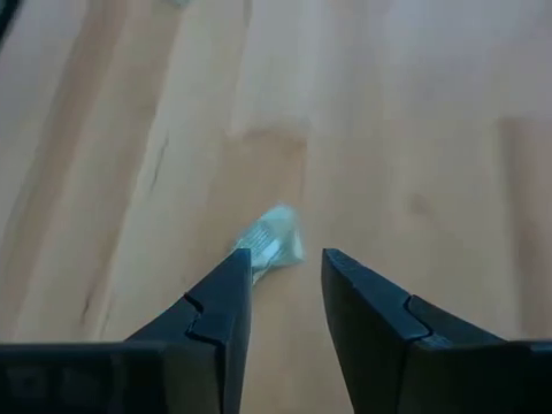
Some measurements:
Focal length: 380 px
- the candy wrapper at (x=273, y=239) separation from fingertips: 55mm
